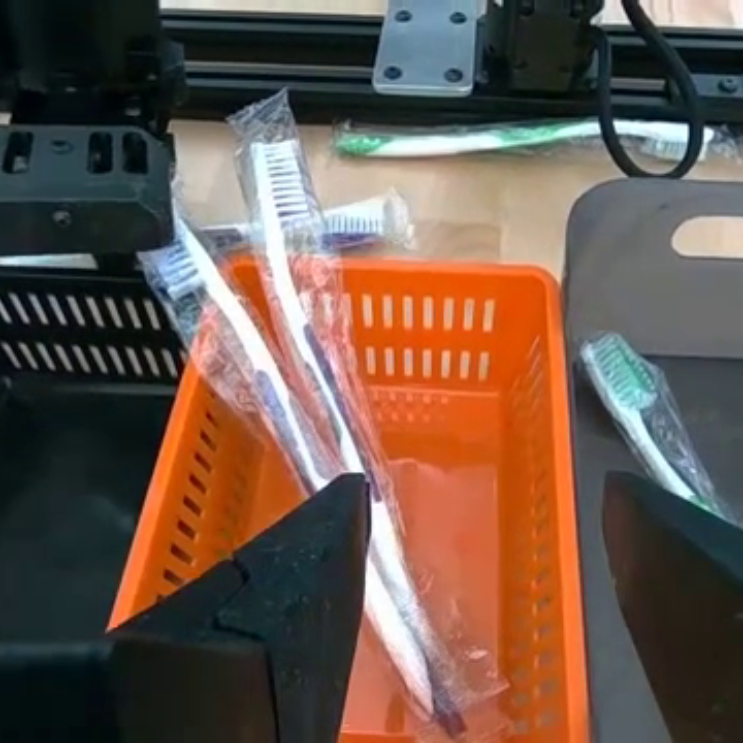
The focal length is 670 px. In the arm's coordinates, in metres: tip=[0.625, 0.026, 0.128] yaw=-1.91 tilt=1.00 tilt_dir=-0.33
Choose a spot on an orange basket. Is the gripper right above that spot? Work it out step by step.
Orange basket: at (467, 413)
Spot straight below the gripper: (458, 656)
Offset right in the image: about 0.006 m
Offset up in the image: about 0.090 m
Image right, in the arm's axes = (cos(yaw), sin(yaw)) = (cos(-1.91), sin(-1.91)) = (-0.333, -0.943)
Image up, in the arm's axes = (-sin(yaw), cos(yaw)) = (0.943, -0.333)
Move = offset right * image right + offset up * image up = 0.006 * (-0.333, -0.943) + 0.090 * (0.943, -0.333) = (0.083, -0.036) m
Goal = tip + move = (0.625, 0.026) + (0.083, -0.036) = (0.708, -0.010) m
Distance to move = sqrt(0.083^2 + (-0.036)^2) = 0.090 m
Lined up (within 0.02 m)? 0.090 >= 0.02, so no
